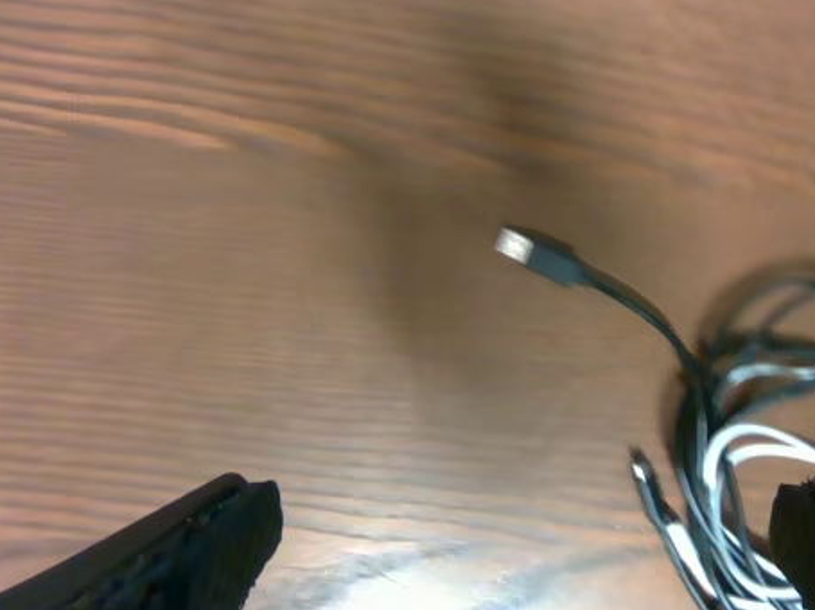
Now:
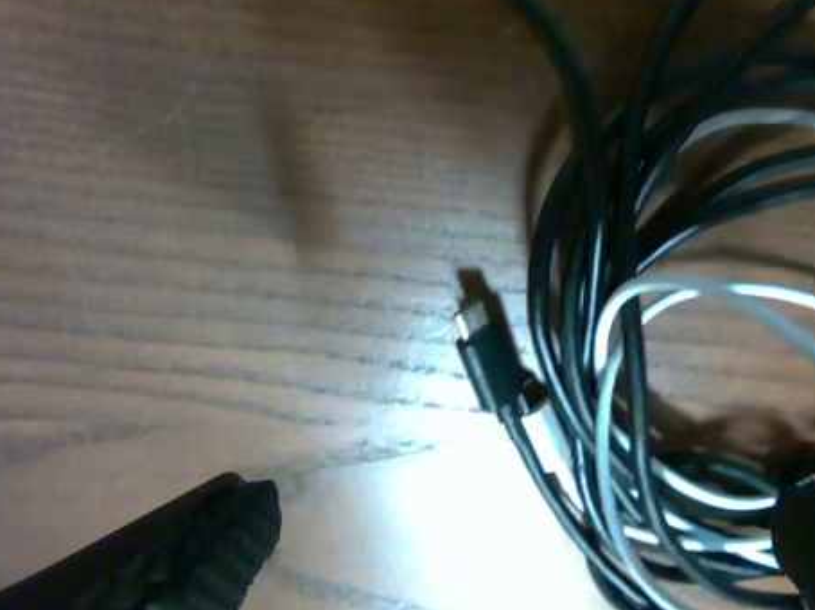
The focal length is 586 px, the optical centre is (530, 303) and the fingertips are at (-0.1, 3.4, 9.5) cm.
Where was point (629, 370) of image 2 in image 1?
[731, 490]
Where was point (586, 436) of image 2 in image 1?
[710, 533]
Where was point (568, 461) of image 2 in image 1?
[696, 554]
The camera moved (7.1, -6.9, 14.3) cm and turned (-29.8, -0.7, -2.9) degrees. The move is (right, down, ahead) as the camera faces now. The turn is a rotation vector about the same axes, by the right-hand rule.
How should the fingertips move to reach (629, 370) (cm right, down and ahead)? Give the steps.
In image 1: (731, 490)
Lens distortion: small
Without the rotation = (731, 490) rotated by (29.8, 0.7, 2.9) degrees = (731, 188)
Shift in y = 188 - 370 = -182 px
Pixels from centre = 188 - 303 = -115 px
Depth = (focal length * move down - pixels from centre * move ahead) / shift = (586 * (-6.9) - (-115) * 14.3) / (-182) = (-4043.4 - (-1644.5)) / (-182) = -2398.9 / (-182) = 13.2 cm
Right of the camera = (x - centre x) * depth / focal length = (629 - 530) * 13.2 / 586 = 2.2 cm
Down from the camera = (y - centre y) * depth / focal length = (370 - 303) * 13.2 / 586 = 1.5 cm
Offset = (right, down, depth) - fingertips = (2.2, 1.5, 13.2) - (-0.1, 3.4, 9.5) = (2.3, -1.9, 3.7) cm
Is that point where the fingertips would close? no
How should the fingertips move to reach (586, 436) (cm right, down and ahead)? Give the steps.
In image 1: (710, 533)
Lens distortion: small
Without the rotation = (710, 533) rotated by (29.8, 0.7, 2.9) degrees = (703, 226)
Shift in y = 226 - 436 = -210 px
Pixels from centre = 226 - 303 = -77 px
Depth = (focal length * move down - pixels from centre * move ahead) / shift = (586 * (-6.9) - (-77) * 14.3) / (-210) = (-4043.4 - (-1101.1)) / (-210) = -2942.3 / (-210) = 14.0 cm
Right of the camera = (x - centre x) * depth / focal length = (586 - 530) * 14.0 / 586 = 1.3 cm
Down from the camera = (y - centre y) * depth / focal length = (436 - 303) * 14.0 / 586 = 3.2 cm
Offset = (right, down, depth) - fingertips = (1.3, 3.2, 14.0) - (-0.1, 3.4, 9.5) = (1.4, -0.2, 4.5) cm
Is that point where the fingertips would close? no
